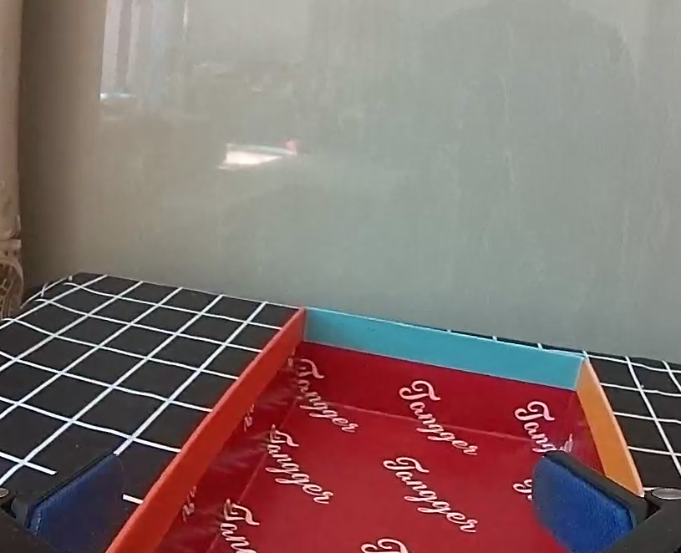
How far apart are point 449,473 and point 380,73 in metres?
0.347

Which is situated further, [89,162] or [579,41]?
[89,162]

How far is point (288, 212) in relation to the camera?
56.2 cm

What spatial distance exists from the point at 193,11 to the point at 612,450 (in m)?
0.498

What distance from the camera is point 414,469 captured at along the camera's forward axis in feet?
1.015

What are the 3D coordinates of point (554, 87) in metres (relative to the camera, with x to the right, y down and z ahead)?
(0.181, -0.161, 0.492)

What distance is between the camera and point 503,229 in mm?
529

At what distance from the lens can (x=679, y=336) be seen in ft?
1.698

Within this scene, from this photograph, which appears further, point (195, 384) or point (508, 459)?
point (195, 384)

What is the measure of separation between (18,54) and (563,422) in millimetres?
556

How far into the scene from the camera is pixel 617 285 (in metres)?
0.520

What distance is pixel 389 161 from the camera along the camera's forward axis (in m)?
0.535

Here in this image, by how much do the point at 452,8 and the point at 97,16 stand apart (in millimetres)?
340

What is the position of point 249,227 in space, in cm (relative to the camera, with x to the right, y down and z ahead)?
(-8.4, -4.5, 57.2)

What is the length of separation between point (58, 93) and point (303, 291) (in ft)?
1.062

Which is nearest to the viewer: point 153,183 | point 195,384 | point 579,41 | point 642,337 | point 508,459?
point 508,459

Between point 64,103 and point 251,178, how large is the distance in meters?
0.218

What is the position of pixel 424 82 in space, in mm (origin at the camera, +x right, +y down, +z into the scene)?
(71, -166, 512)

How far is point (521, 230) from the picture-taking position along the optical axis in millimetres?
527

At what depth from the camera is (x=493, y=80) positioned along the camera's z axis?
0.501m

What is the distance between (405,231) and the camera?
0.547 m

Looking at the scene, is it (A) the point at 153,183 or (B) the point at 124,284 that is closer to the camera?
(B) the point at 124,284

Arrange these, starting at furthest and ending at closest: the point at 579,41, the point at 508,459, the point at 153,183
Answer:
the point at 153,183
the point at 579,41
the point at 508,459
